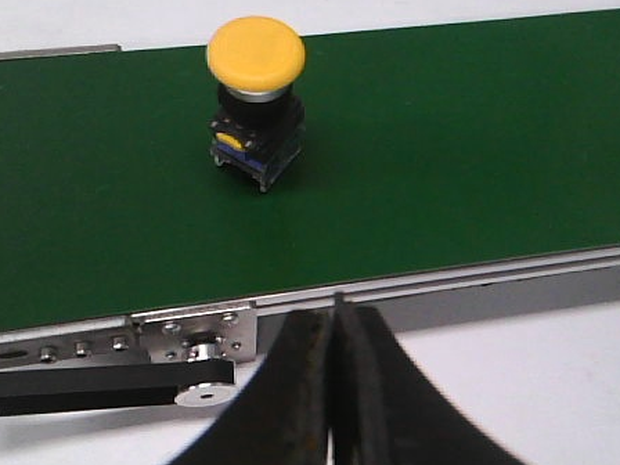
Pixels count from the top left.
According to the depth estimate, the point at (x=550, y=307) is 14.7 in from the camera.
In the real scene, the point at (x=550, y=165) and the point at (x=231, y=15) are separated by 9.8 in, point to point.
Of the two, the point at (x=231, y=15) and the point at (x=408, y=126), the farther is the point at (x=231, y=15).
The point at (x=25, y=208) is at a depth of 12.1 in.
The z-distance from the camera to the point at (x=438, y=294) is 14.4 in.
